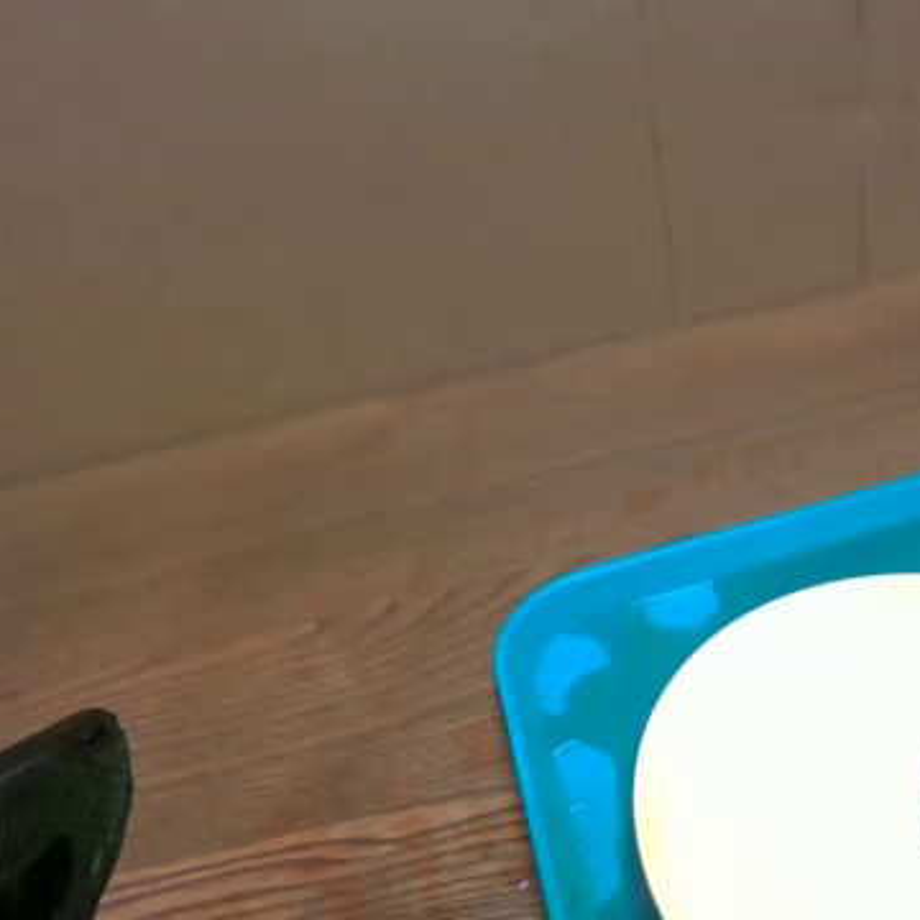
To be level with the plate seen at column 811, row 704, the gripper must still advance 15 cm.
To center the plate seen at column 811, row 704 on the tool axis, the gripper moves 10 cm right and 13 cm down.
